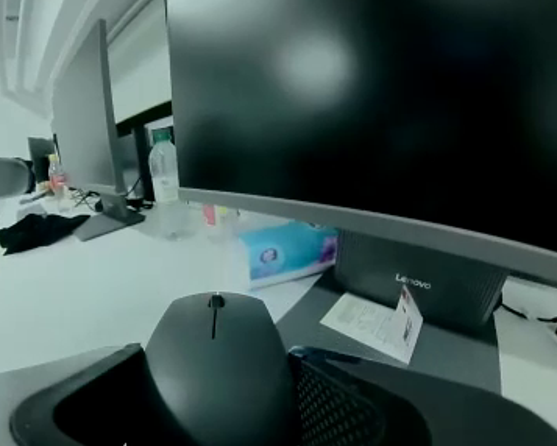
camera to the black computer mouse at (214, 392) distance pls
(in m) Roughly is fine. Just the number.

0.07

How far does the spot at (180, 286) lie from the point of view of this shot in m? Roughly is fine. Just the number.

0.29

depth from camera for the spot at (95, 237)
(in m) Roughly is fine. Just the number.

0.45

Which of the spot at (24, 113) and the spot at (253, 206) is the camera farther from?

spot at (24, 113)

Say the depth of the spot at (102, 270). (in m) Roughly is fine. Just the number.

0.32

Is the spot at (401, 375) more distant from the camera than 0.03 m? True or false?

true

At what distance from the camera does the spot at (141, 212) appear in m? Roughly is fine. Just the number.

0.63

